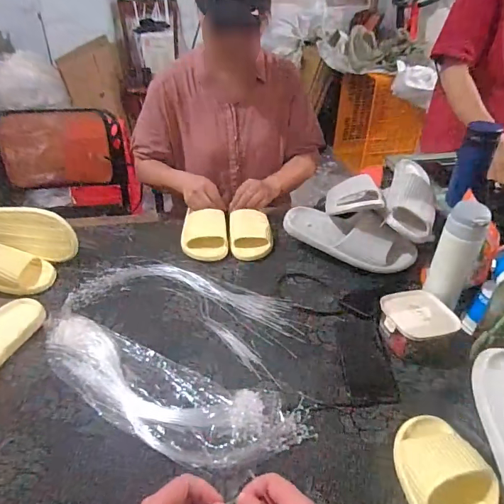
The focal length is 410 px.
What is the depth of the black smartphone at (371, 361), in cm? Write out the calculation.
Opposite edges: (350, 317), (377, 404)
Actual span across the view ≈ 15.4 cm
Span in pixels = √((377 - 350)² + (404 - 317)²) = 91 px
Distance from the camera = focal length × actual span / span in pixels = 410 × 15.4 / 91 = 69.4 cm
